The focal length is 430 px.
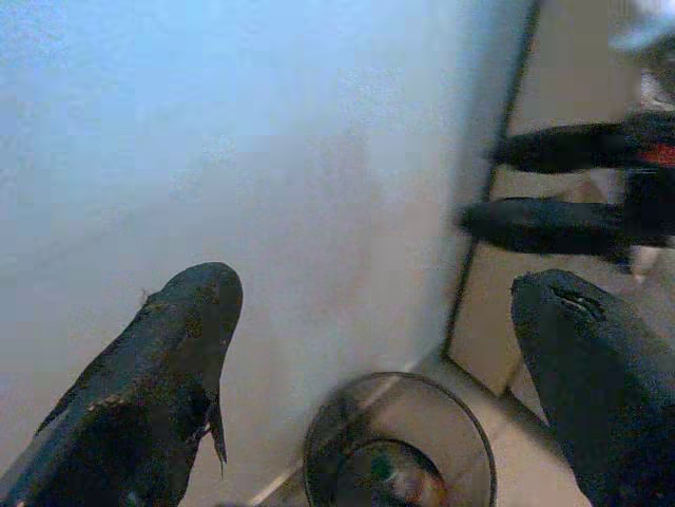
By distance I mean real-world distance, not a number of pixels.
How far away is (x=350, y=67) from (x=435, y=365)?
682 millimetres

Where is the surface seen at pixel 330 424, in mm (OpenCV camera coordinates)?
(-16, 257, 660)

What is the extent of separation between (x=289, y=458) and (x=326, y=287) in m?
0.344

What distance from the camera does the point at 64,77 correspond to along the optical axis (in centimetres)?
19.8

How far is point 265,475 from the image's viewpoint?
0.623 metres

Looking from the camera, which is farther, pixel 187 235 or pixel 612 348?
pixel 187 235

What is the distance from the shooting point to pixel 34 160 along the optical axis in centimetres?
20.6

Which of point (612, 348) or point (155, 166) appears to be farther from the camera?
point (155, 166)

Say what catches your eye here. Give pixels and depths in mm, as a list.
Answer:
- green cap (385, 473): 721 mm

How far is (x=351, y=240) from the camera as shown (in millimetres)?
436

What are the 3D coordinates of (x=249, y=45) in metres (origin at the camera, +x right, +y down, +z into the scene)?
(-0.053, -0.122, 0.249)

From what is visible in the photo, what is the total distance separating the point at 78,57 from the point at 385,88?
221 millimetres

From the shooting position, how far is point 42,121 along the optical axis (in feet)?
0.658

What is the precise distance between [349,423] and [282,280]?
0.405m

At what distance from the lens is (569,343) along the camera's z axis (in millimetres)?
77

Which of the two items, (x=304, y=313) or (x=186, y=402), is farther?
(x=304, y=313)

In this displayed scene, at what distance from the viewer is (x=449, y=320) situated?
0.810 meters

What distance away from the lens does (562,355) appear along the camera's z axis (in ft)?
0.258
